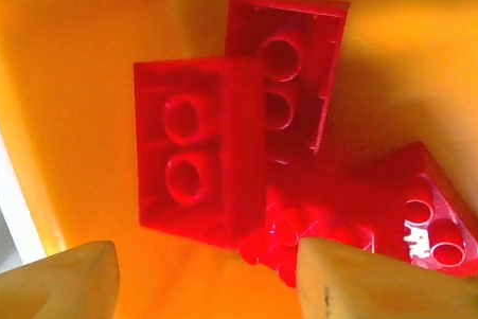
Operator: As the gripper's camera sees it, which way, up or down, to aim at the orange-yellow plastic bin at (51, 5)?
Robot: up
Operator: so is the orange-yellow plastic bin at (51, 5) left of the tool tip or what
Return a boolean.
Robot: true
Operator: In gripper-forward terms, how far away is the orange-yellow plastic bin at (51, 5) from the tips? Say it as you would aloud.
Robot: twenty-eight millimetres
